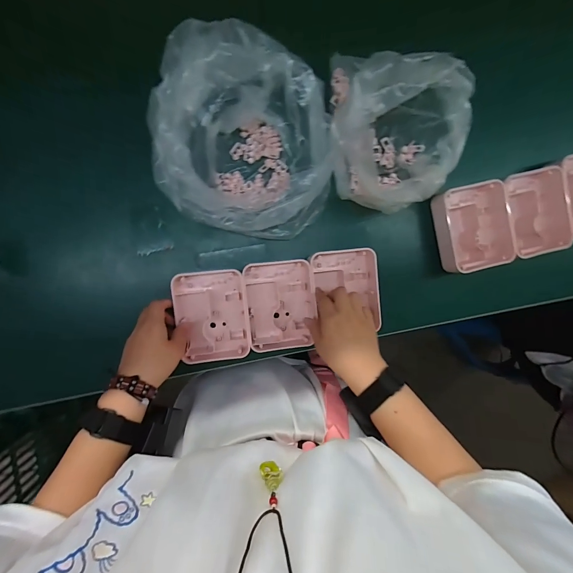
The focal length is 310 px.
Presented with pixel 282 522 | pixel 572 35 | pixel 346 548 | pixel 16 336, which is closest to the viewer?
pixel 346 548

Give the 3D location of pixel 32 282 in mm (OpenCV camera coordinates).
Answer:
(-461, -7, 559)

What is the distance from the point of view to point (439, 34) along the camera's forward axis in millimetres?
1015

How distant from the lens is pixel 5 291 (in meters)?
0.525

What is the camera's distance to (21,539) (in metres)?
0.228

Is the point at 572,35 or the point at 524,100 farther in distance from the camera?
the point at 524,100

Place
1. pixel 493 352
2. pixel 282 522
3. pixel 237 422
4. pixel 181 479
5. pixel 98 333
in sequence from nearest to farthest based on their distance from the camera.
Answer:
1. pixel 282 522
2. pixel 181 479
3. pixel 237 422
4. pixel 98 333
5. pixel 493 352

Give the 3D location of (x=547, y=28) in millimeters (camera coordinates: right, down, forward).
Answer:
(706, -697, 831)

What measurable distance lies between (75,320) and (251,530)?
614mm

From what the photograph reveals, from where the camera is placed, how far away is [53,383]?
2.008ft

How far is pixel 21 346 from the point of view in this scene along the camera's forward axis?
1.822ft

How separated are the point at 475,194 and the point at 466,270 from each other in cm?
12.4

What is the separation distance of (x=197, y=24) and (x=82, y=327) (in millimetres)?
589

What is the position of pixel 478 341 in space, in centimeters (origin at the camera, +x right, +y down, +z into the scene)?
(71.0, 20.3, 113.9)

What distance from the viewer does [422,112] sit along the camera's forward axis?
416 millimetres

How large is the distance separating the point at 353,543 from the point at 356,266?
1.198ft

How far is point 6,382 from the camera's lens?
545 mm

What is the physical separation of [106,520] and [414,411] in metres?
0.280

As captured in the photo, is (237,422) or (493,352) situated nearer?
(237,422)

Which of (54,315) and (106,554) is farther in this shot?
(54,315)

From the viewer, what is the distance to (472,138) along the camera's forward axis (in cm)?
109.1

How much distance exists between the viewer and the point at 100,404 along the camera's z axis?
314 millimetres

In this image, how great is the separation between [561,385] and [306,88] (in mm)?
843
